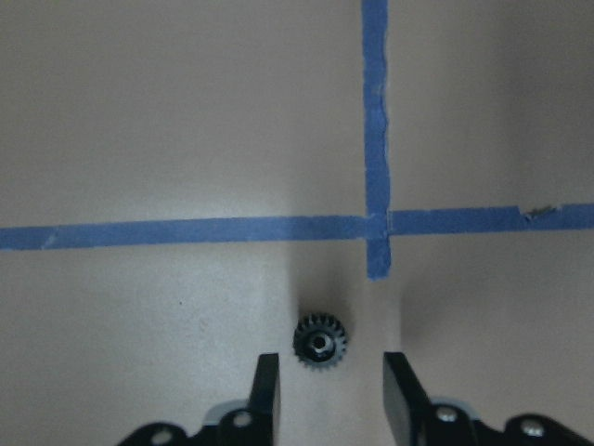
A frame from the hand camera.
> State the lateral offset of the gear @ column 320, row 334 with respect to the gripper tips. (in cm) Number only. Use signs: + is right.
-0.3
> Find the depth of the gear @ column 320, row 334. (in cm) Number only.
17.5
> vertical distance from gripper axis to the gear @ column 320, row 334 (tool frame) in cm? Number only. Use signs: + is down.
-1.1
